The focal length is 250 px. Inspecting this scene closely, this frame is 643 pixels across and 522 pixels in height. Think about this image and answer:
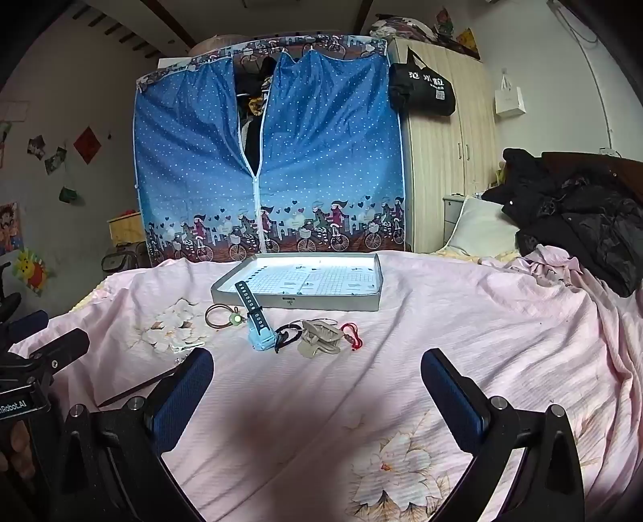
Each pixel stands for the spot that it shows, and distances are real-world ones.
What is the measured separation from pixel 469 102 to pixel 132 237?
240.5cm

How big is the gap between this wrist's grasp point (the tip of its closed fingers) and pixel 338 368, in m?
0.19

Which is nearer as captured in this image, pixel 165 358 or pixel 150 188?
pixel 165 358

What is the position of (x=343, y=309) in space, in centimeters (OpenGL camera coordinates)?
(4.6, -5.5, -43.8)

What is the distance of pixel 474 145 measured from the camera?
1124 mm

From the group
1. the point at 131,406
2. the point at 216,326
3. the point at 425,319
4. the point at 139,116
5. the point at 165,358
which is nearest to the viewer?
the point at 131,406

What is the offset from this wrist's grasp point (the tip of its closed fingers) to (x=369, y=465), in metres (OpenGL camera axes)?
(0.042, -0.119, -0.030)

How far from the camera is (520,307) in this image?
1.070ft

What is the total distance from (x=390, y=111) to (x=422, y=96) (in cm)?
20.4

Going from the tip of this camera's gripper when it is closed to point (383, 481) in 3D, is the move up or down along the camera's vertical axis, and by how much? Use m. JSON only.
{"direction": "down", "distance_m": 0.126}

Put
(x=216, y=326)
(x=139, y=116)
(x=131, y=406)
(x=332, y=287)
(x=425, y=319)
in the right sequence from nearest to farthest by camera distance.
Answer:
(x=131, y=406), (x=425, y=319), (x=216, y=326), (x=332, y=287), (x=139, y=116)

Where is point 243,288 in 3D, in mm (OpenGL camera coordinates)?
(-110, -13, -356)

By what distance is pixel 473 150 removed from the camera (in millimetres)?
1135

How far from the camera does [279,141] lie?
3.622 ft

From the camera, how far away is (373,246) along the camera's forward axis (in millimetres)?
1300

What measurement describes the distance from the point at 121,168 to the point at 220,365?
8.850 feet

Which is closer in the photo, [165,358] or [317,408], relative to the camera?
[317,408]

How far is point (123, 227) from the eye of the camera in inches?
52.41

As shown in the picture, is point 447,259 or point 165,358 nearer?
point 165,358

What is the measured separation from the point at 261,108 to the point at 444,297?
4.111ft

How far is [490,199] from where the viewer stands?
0.87m

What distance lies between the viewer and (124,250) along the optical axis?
4.065 ft

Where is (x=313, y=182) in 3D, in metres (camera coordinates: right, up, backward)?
(-0.020, 0.472, -1.141)

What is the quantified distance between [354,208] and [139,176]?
1.27m

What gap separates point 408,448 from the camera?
168mm

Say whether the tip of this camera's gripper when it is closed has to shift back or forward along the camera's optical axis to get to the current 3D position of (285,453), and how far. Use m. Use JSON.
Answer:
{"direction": "forward", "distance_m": 0.051}

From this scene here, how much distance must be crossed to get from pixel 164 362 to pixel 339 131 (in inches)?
47.40
